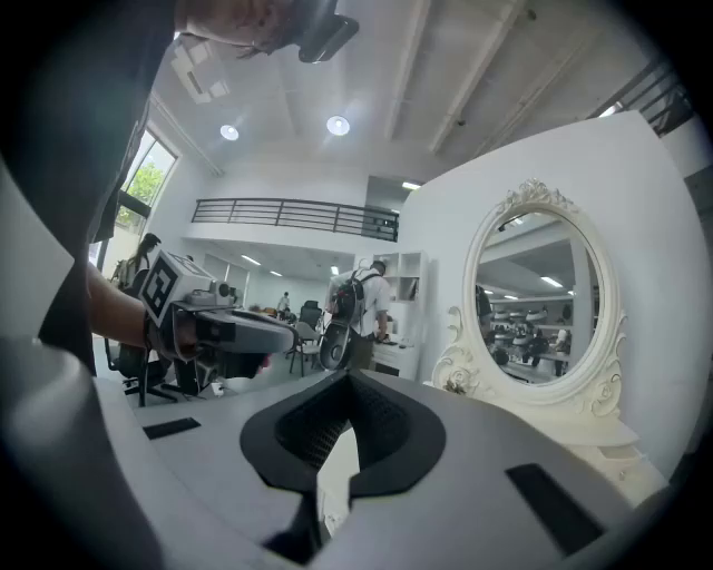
Can you tell how far the spot at pixel (391, 188) is from the camera, in feet?
14.2 ft

Say the depth of the spot at pixel (392, 143). Answer in feet.
12.4 ft

Work out whether the spot at pixel (392, 131) or the spot at pixel (266, 350) is the more distant one.
The spot at pixel (392, 131)

Am I right that the spot at pixel (394, 283) is closer to the camera than the spot at pixel (309, 164), or not? (Y/N)
Y

